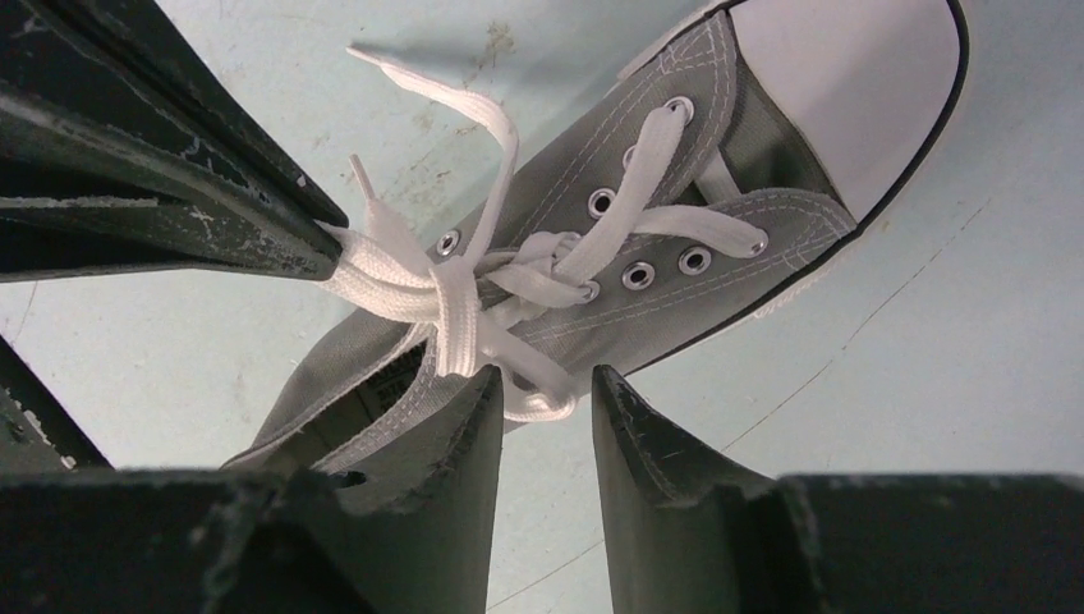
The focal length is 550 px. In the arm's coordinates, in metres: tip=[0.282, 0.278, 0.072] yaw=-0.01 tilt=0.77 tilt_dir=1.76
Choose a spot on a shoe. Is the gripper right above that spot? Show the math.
Shoe: at (766, 124)
Spot straight below the gripper: (545, 372)
Error right in the image ≈ 0.059 m
Error up in the image ≈ 0.067 m
Image right, in the arm's axes = (cos(yaw), sin(yaw)) = (cos(-0.01), sin(-0.01)) = (1.000, -0.010)
Image up, in the arm's axes = (-sin(yaw), cos(yaw)) = (0.010, 1.000)
Move = error right · image right + error up · image up = 0.059 · (1.000, -0.010) + 0.067 · (0.010, 1.000) = (0.060, 0.066) m
New position = tip + move = (0.282, 0.278) + (0.060, 0.066) = (0.342, 0.344) m
Length of the move = √(0.060² + 0.066²) = 0.089 m
Lined up (within 0.02 m)? 0.089 ≥ 0.02, so no
